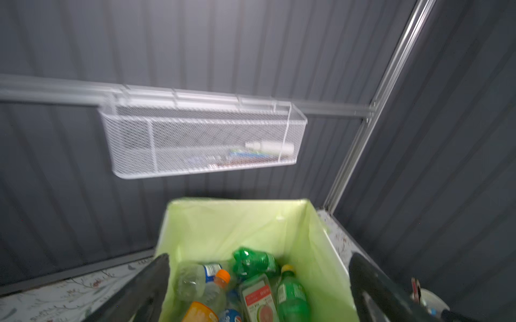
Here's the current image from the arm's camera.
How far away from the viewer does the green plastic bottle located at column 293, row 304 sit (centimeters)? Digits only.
35.4
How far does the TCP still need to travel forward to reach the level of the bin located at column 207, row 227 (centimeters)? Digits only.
22.1
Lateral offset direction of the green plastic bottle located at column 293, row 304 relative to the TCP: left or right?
right
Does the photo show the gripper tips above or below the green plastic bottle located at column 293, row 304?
above
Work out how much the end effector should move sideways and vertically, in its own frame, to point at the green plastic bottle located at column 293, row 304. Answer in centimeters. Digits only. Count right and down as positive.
7.0, 30.6
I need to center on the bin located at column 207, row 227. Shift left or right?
left
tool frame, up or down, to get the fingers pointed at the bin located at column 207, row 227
down
